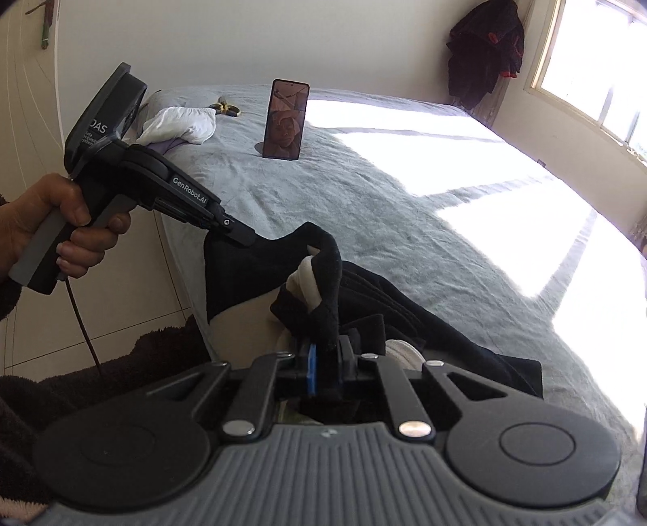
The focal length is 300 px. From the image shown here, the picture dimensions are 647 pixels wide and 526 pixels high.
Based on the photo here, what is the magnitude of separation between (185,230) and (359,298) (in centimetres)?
25.3

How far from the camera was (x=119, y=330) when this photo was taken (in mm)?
759

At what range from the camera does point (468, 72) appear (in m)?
1.824

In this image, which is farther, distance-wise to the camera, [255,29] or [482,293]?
[255,29]

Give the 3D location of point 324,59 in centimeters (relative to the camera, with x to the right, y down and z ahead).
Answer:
(-1.8, -128.3, 152.1)

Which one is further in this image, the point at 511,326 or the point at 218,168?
the point at 218,168

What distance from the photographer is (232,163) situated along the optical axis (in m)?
0.491

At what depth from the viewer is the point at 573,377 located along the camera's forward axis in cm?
29.0

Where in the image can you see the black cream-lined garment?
(323, 259)

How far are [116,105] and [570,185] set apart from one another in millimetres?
2755

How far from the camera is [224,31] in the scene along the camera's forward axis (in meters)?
1.119

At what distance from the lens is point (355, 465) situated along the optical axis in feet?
0.151

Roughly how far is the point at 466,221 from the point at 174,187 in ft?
1.641

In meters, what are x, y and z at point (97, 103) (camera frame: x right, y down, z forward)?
(-0.154, -0.110, 0.133)

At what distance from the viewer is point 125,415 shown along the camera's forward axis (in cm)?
5.2

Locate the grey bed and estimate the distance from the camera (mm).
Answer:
(364, 211), 459 mm

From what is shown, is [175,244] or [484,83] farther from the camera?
[484,83]

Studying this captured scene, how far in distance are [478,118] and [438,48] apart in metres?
0.720

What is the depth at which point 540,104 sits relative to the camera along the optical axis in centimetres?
177.7
